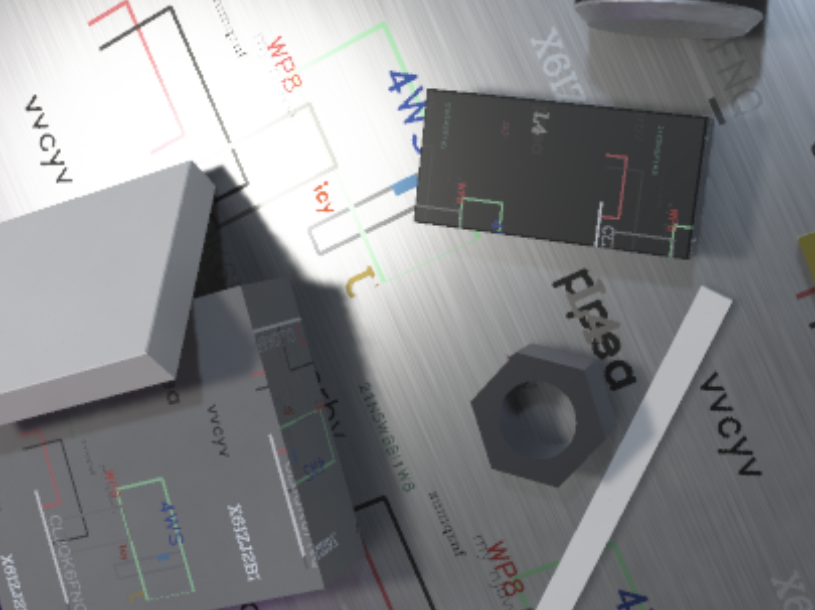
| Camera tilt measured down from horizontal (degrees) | 68 |
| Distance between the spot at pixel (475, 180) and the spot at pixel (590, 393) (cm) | 7.4 |
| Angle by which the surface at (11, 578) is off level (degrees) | 0 |
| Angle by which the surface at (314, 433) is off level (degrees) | 90 |
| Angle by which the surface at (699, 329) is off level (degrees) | 0 |
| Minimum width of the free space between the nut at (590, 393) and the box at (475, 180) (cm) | 3.6 |
